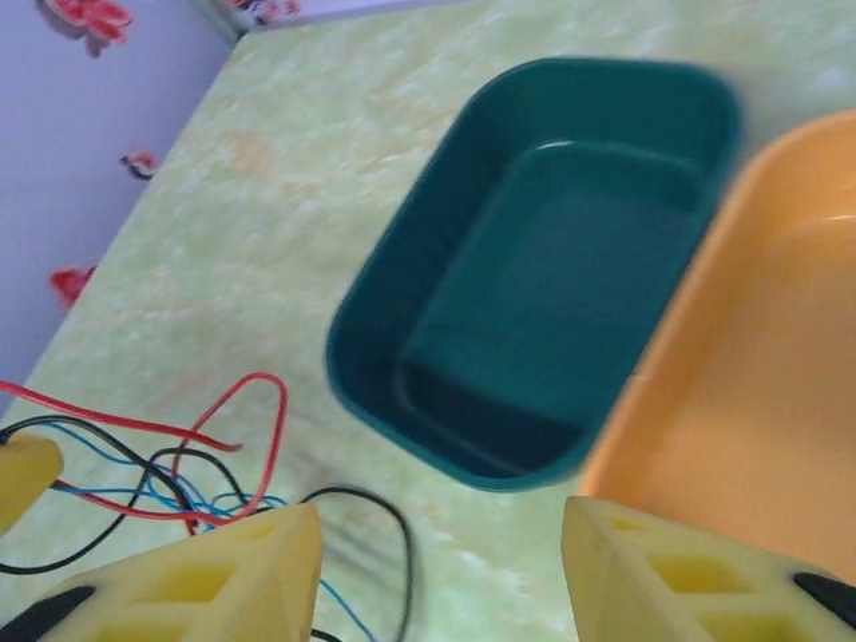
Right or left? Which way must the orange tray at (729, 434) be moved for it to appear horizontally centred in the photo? Left.
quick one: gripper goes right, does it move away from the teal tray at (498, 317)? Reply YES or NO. NO.
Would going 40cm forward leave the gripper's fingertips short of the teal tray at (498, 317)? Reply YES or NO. NO.
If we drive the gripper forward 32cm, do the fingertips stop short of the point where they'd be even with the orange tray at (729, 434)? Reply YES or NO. NO.
